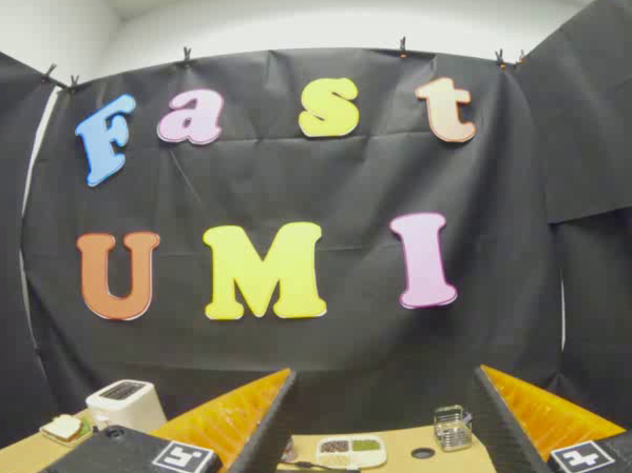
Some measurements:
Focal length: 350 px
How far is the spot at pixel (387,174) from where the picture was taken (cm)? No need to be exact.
about 102 centimeters
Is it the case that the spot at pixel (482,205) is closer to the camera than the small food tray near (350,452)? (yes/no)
no
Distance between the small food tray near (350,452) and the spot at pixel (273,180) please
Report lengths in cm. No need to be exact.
about 89 centimeters
